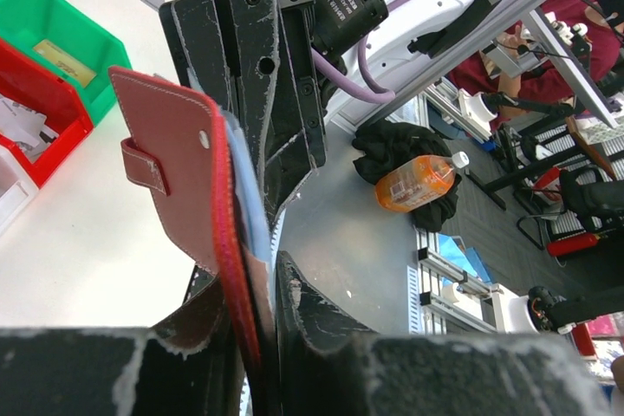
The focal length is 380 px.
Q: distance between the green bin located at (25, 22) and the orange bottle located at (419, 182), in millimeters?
743 mm.
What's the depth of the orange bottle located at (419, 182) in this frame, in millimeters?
790 mm.
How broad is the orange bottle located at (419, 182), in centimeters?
10 cm.
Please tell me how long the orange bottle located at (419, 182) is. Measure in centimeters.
20 cm.
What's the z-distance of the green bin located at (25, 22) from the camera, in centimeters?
52 cm.
